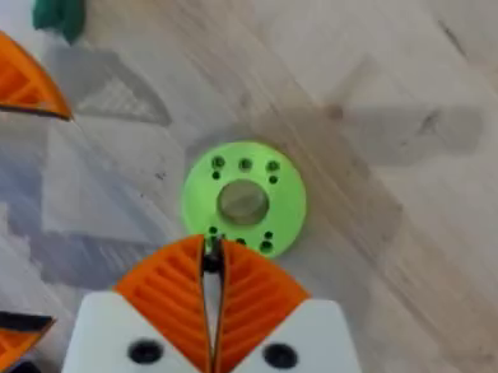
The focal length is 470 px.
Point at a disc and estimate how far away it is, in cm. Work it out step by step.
Pixel: (246, 197)
Edges: (186, 181), (306, 210)
Span in pixels = sqrt((306 - 186)^2 + (210 - 181)^2) = 123 px
True span: about 8.8 cm
Depth = focal length * true span / span in pixels = 470 * 8.8 / 123 = 33.6 cm
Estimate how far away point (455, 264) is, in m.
0.340
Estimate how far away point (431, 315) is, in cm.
35.0
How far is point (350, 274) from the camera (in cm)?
35.2
